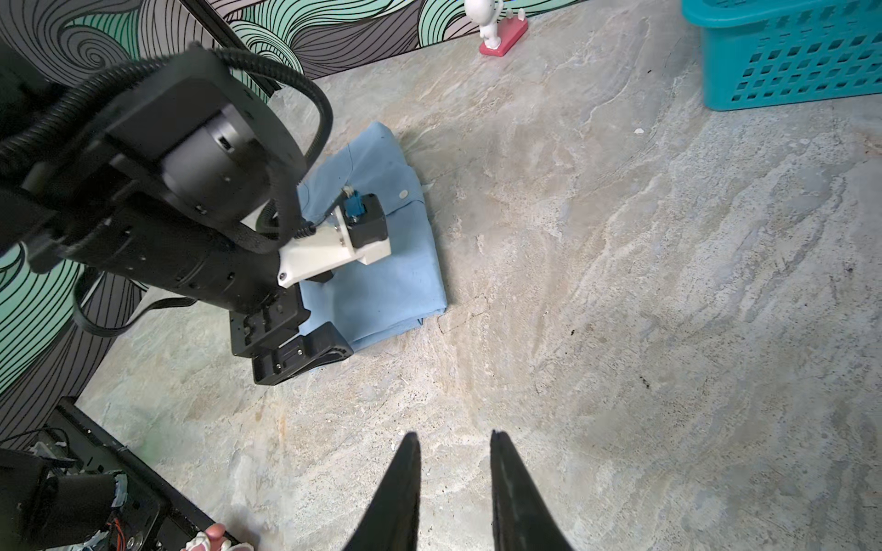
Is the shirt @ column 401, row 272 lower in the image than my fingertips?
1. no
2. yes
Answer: 1
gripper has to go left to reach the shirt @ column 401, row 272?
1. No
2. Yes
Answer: 2
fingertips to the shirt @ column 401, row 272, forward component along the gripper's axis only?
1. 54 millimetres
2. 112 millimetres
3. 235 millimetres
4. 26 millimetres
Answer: 3
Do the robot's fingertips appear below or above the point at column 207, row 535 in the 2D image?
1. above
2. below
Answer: 1
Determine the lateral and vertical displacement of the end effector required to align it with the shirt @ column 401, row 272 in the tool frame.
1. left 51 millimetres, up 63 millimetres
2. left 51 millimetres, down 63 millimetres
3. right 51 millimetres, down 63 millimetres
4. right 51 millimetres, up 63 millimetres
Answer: 2
